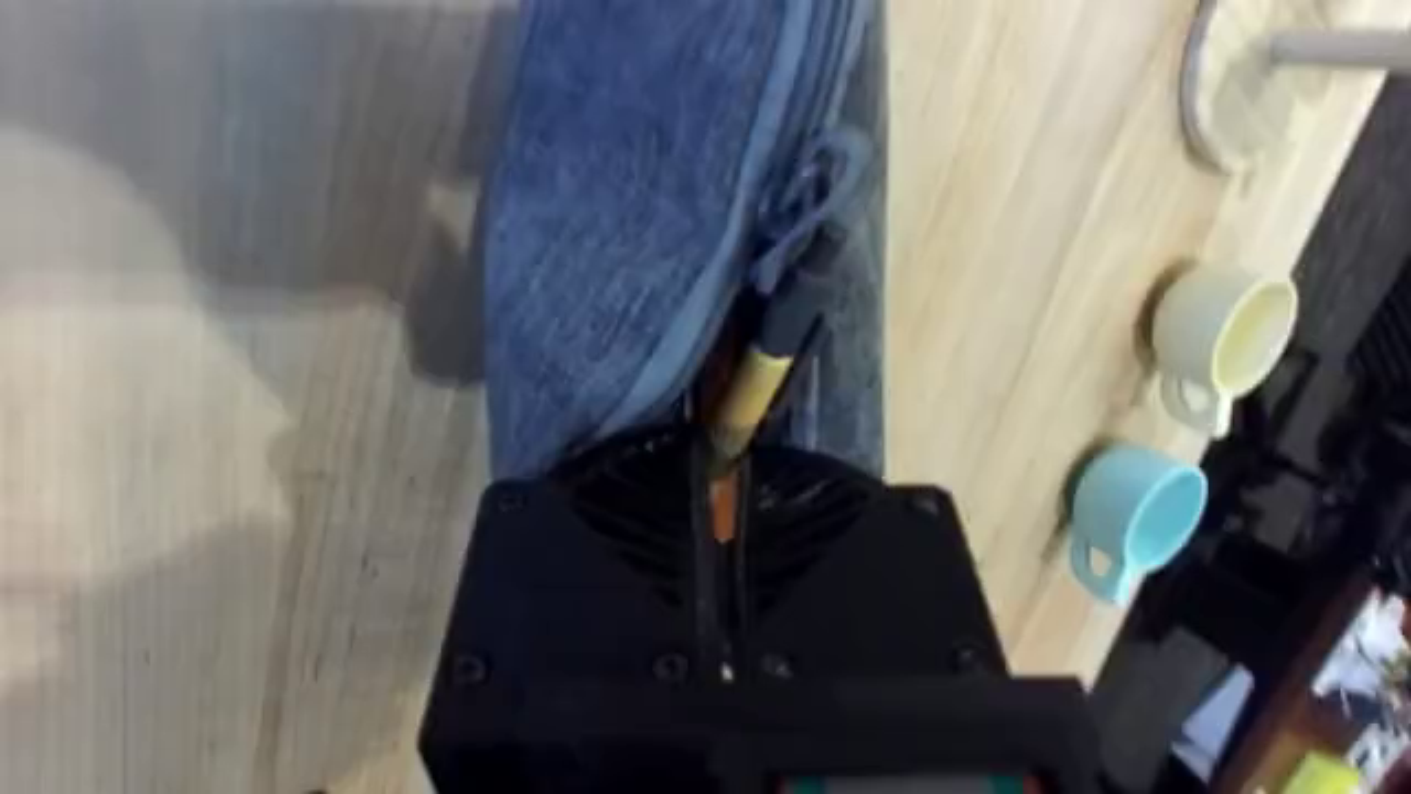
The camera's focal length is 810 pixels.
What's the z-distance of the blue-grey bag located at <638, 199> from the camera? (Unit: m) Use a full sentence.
In this image, the depth of the blue-grey bag located at <638, 199> is roughly 0.175 meters.
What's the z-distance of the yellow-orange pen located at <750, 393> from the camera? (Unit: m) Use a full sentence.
In this image, the depth of the yellow-orange pen located at <750, 393> is roughly 0.177 meters.
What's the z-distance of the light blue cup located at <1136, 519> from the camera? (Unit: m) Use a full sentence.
In this image, the depth of the light blue cup located at <1136, 519> is roughly 0.363 meters.
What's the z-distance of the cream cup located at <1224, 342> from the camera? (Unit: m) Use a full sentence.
In this image, the depth of the cream cup located at <1224, 342> is roughly 0.374 meters.
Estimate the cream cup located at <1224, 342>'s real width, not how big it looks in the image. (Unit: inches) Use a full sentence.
The cream cup located at <1224, 342> is approximately 2.5 inches in width.
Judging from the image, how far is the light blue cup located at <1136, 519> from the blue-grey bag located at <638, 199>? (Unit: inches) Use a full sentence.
Going straight from the light blue cup located at <1136, 519> to the blue-grey bag located at <638, 199> covers 11.7 inches.
